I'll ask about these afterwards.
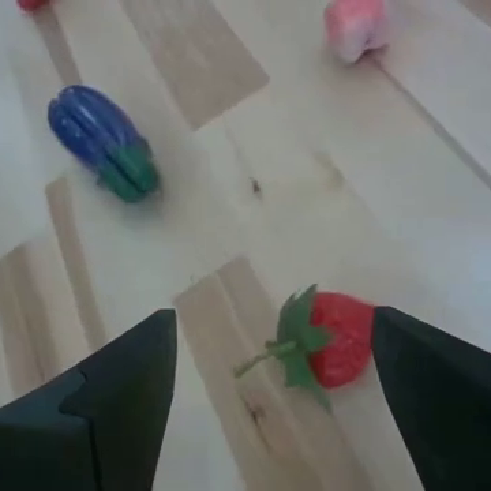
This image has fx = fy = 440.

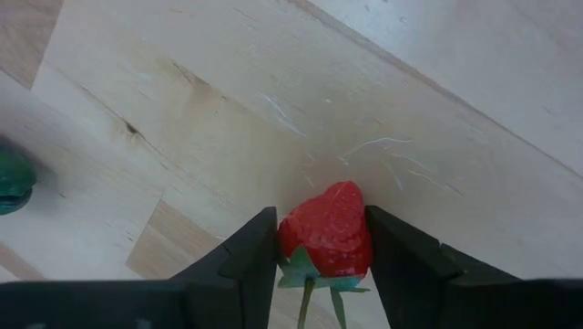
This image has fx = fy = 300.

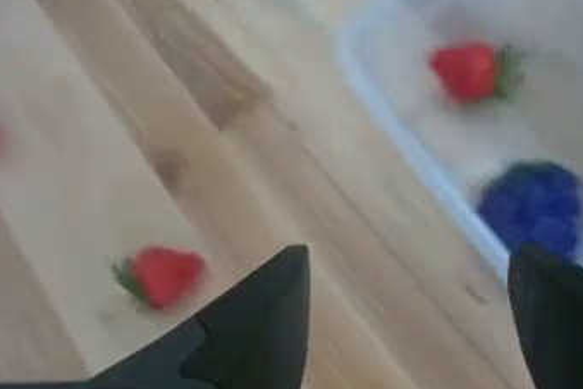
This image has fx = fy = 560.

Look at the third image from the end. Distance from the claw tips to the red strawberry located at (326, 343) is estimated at 1.6 inches.
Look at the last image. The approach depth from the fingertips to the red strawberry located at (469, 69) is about 7.3 inches.
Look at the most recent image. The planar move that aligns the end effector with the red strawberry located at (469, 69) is 1.8 inches right and 0.1 inches up.
